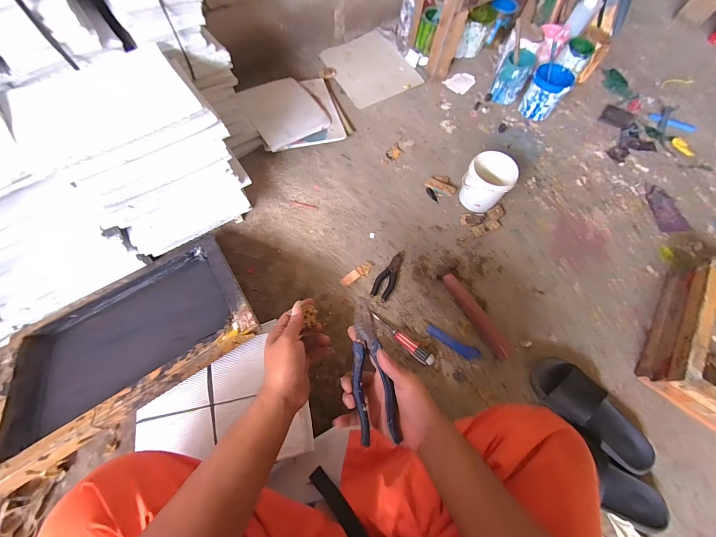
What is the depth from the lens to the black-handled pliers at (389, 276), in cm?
79.0
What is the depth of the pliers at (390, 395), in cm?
42.2
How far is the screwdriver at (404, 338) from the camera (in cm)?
71.9
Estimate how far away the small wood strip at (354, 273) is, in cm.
78.9
